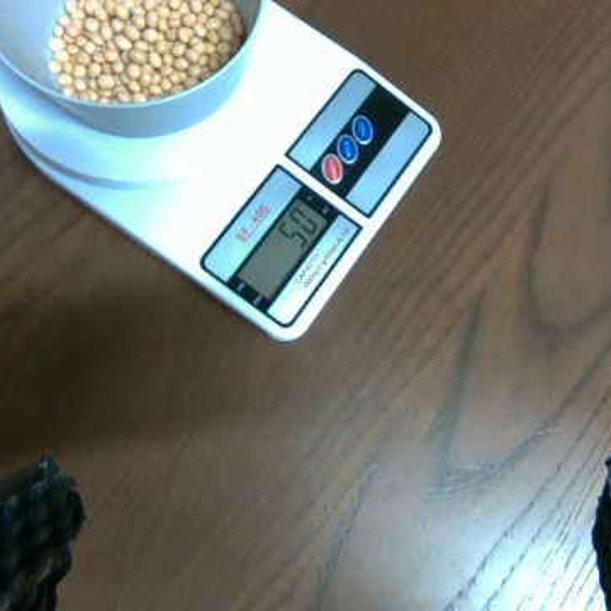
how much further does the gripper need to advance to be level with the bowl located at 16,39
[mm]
187 mm
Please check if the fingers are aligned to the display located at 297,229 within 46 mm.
Yes
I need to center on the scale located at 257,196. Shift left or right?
Left
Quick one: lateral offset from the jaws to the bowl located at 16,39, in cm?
13.9 cm to the left
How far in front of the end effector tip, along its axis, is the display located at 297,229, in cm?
20.0 cm
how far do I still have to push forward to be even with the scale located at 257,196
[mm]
205 mm
